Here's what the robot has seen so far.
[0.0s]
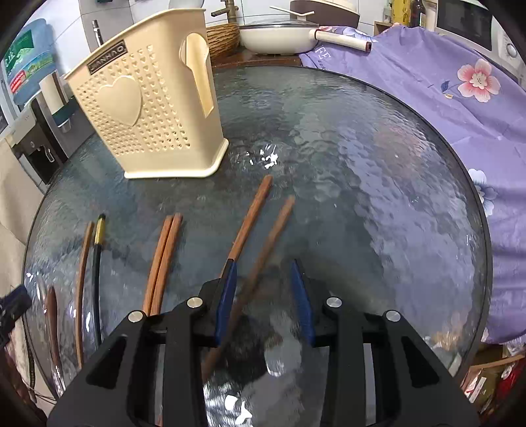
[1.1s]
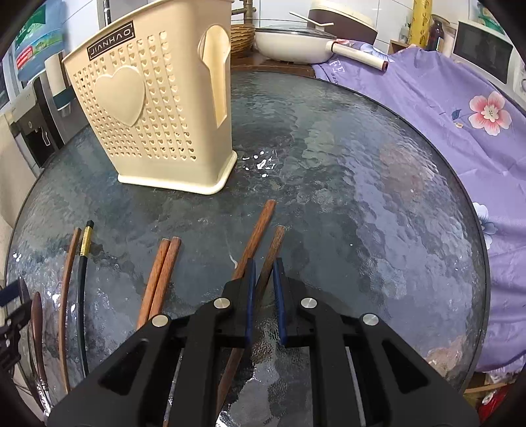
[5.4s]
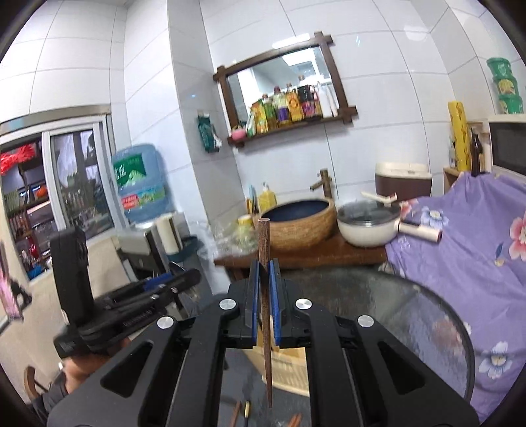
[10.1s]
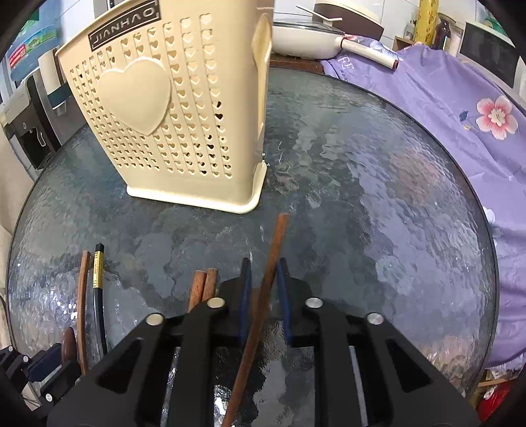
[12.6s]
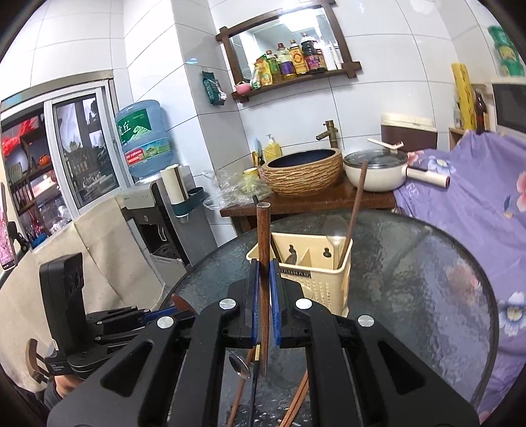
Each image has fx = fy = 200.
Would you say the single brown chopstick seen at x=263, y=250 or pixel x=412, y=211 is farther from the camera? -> pixel x=412, y=211
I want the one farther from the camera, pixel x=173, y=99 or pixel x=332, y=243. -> pixel x=173, y=99
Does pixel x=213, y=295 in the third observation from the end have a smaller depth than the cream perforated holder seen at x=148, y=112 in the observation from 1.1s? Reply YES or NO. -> NO
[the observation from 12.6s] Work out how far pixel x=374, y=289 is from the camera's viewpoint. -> 33.5 cm
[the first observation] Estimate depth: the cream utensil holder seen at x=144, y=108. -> 13.1 cm
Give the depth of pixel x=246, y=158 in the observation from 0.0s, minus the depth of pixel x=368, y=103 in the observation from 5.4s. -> -66.6 cm
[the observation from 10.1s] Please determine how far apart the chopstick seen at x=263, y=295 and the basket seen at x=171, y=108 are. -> 12.2 cm
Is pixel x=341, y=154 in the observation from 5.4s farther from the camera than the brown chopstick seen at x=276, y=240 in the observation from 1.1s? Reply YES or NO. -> YES
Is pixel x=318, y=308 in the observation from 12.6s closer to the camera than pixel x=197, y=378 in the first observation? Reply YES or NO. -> NO
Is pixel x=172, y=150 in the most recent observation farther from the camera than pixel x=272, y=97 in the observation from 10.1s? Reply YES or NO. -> YES
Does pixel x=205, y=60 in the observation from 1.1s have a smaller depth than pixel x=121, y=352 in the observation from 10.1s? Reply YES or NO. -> NO
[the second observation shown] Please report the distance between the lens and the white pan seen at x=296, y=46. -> 45.2 cm
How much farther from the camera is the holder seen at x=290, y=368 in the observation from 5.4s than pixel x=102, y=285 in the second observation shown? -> 12.1 cm
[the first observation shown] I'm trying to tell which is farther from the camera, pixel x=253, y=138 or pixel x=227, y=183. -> pixel x=253, y=138
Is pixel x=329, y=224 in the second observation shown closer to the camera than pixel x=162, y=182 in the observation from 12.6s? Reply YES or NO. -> YES
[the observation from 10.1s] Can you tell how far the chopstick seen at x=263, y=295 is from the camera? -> 12.0 cm
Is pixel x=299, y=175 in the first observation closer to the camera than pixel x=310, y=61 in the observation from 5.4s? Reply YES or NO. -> YES
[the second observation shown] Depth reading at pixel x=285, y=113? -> 27.4 cm
